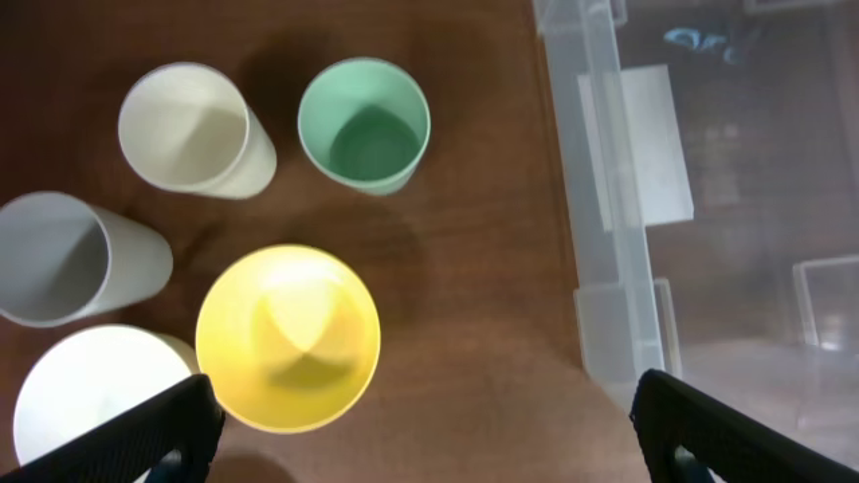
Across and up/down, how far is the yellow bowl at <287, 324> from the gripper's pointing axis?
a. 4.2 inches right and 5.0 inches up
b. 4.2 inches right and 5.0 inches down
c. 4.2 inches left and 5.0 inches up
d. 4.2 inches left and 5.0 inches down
d
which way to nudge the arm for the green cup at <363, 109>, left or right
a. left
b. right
a
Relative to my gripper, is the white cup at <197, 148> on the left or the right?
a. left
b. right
a
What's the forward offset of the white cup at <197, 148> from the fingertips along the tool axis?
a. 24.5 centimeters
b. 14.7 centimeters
a
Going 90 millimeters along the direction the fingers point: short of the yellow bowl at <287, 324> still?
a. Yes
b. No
a
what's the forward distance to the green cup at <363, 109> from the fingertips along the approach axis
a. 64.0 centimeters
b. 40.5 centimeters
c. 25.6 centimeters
c
